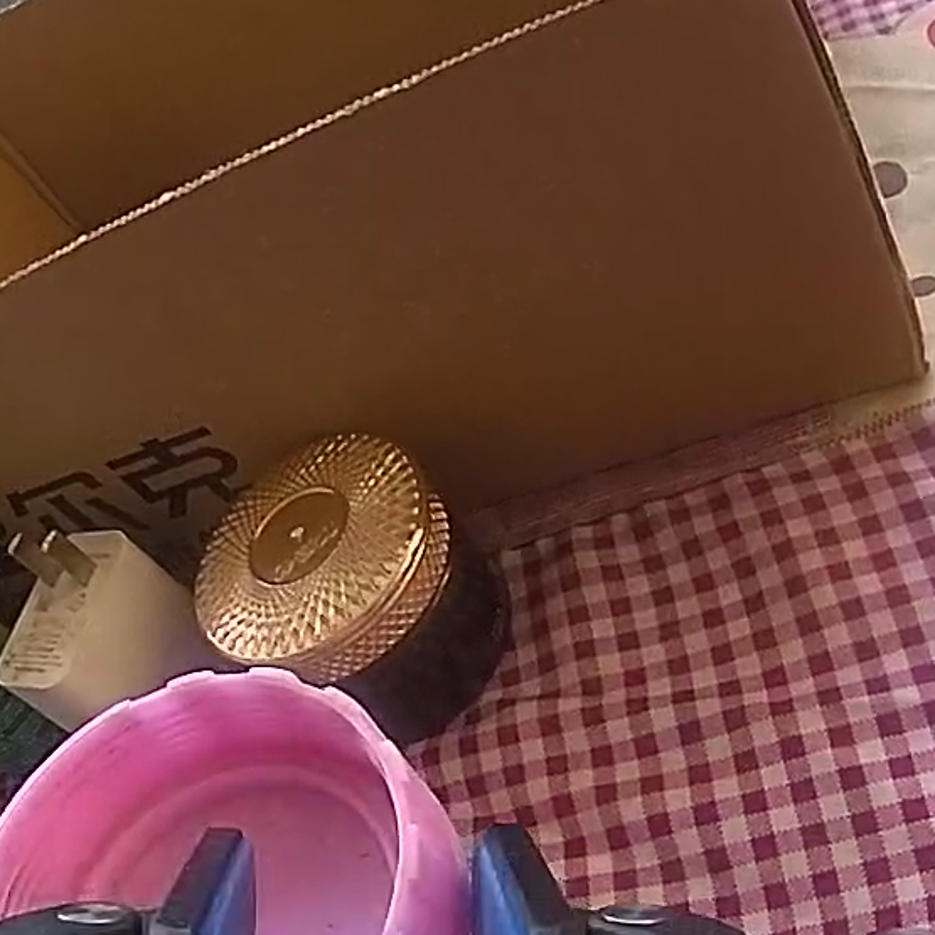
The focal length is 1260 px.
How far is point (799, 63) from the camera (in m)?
0.19
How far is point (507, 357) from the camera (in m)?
0.25
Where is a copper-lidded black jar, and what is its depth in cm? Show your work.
Location: (339, 575)
Opposite edges: (231, 510), (505, 649)
Apparent size = sqrt((505 - 231)**2 + (649 - 510)**2) = 307 px
Physical size ~ 6.5 cm
Depth = focal length * physical size / apparent size = 1260 * 6.5 / 307 = 26.7 cm
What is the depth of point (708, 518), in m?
0.26
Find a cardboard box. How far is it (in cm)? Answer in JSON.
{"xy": [442, 127], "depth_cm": 20.9}
